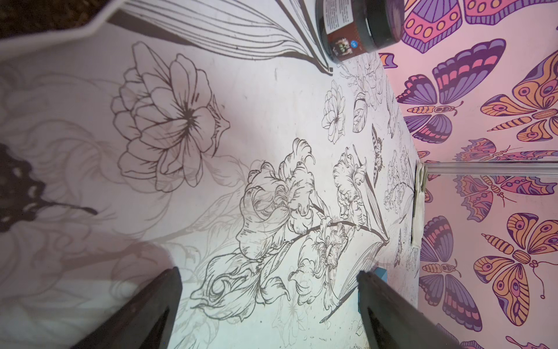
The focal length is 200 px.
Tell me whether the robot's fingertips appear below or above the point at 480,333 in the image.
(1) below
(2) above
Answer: 2
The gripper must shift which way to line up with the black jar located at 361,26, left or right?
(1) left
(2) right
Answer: 2
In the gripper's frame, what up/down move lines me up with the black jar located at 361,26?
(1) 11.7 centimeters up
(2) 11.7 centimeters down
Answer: 1
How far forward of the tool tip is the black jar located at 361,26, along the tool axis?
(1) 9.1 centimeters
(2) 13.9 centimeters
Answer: 2
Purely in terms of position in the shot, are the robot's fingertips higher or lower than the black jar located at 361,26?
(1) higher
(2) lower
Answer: 2
